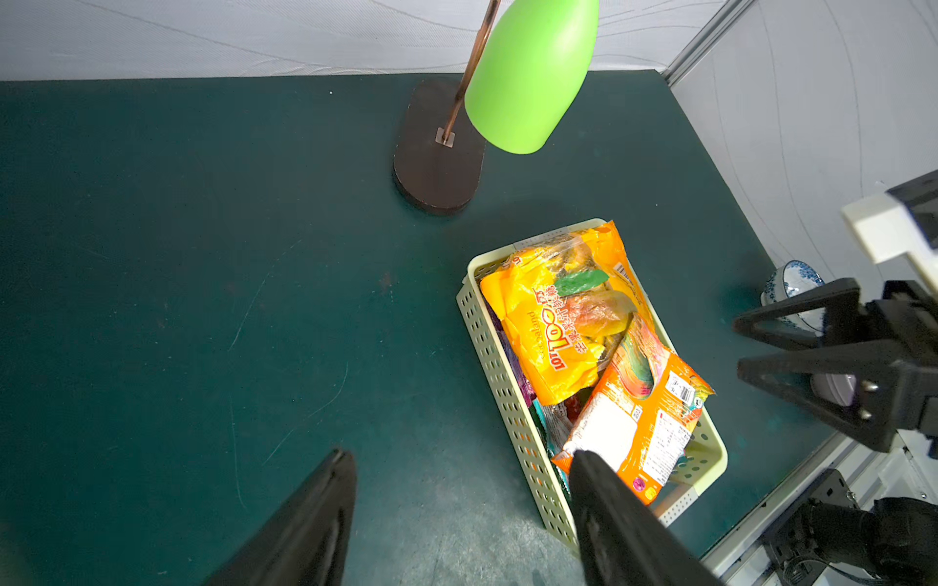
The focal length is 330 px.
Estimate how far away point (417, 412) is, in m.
0.35
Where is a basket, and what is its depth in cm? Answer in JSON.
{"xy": [698, 469], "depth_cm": 35.4}
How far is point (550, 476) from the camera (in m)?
0.29
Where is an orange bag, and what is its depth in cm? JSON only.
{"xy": [636, 422], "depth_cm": 29.8}
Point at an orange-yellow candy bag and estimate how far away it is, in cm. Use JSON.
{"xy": [562, 294], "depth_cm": 32.4}
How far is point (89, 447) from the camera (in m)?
0.27
